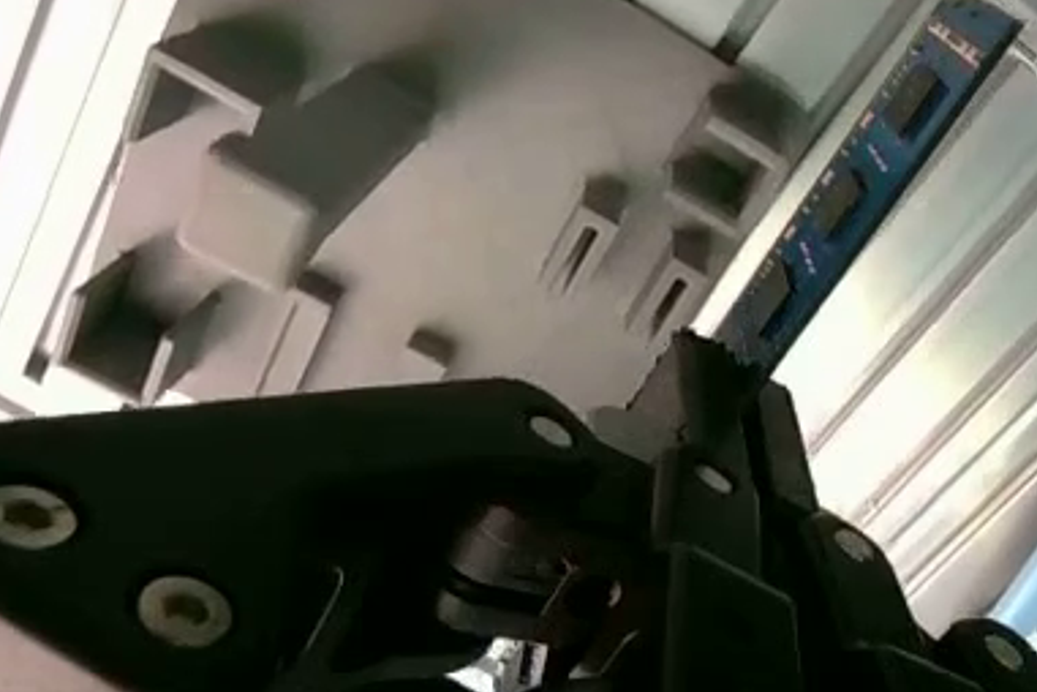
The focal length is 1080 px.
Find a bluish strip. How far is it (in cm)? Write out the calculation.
Location: (869, 170)
Endpoints: (741, 350), (986, 7)
Size in pixels = √((986 - 741)² + (350 - 7)²) = 422 px
Actual size ≈ 5.8 cm
Distance from the camera = focal length × actual size / size in pixels = 1080 × 5.8 / 422 = 14.8 cm
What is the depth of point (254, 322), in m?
0.41
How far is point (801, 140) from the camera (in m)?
0.38
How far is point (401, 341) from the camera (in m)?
0.42
